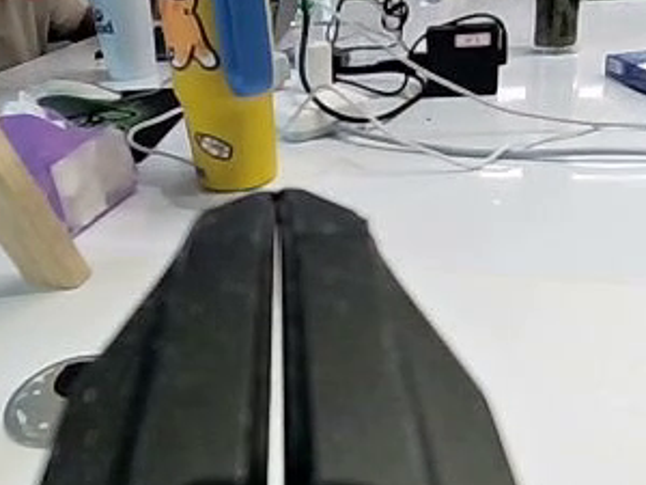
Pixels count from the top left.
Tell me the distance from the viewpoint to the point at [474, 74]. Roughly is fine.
69 centimeters.
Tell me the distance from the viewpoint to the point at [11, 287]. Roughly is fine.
40 centimeters.
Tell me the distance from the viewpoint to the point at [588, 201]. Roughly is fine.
46 centimeters.
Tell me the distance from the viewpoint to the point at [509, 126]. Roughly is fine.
60 centimeters.
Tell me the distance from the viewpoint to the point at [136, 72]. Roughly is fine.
90 centimeters.
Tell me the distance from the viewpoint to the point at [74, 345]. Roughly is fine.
34 centimeters.
